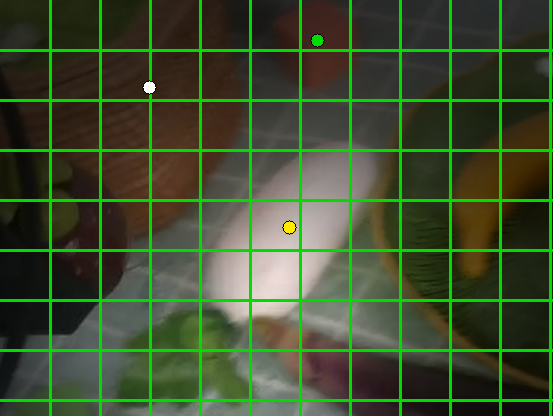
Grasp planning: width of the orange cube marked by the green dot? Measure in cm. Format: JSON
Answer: {"value_cm": 5.2}
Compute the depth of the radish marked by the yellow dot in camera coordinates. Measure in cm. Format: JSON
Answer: {"value_cm": 53.9}
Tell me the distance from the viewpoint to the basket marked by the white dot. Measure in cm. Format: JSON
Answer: {"value_cm": 54.5}
